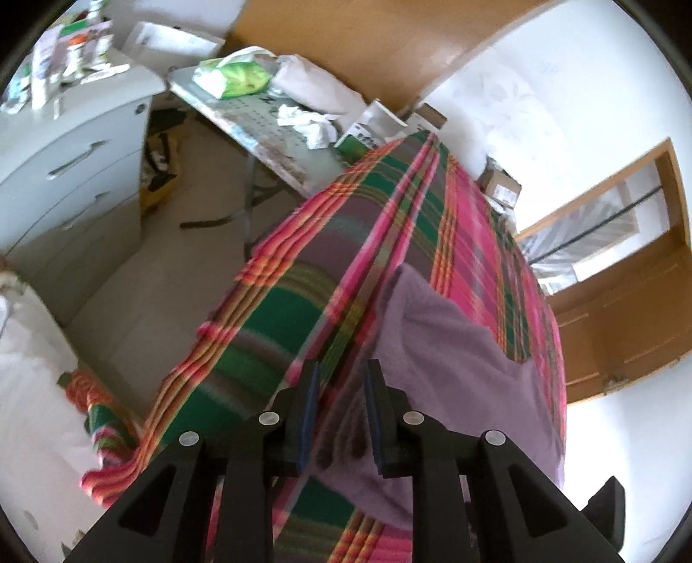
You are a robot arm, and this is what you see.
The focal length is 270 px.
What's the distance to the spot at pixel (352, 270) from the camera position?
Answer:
about 0.193 meters
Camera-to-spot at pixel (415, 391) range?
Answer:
about 0.151 meters
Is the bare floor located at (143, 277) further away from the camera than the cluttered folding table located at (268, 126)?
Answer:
yes
